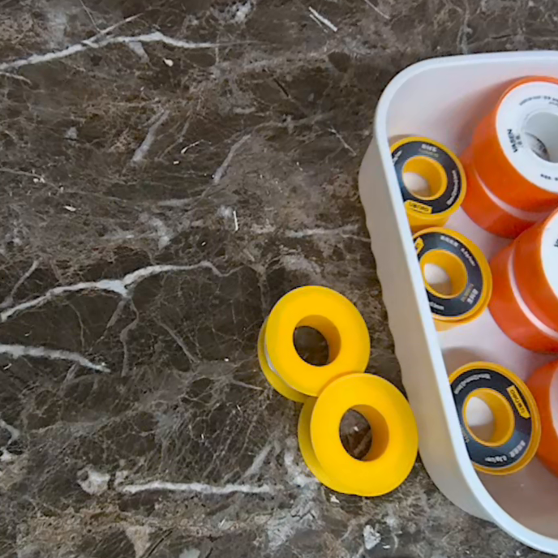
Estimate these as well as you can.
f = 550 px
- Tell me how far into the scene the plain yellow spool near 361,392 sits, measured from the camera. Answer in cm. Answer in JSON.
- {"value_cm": 29.0}
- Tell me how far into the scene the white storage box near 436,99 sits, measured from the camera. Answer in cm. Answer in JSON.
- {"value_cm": 33.6}
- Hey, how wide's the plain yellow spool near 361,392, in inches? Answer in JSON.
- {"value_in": 2.3}
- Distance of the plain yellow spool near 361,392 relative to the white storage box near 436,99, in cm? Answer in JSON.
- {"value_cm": 17.6}
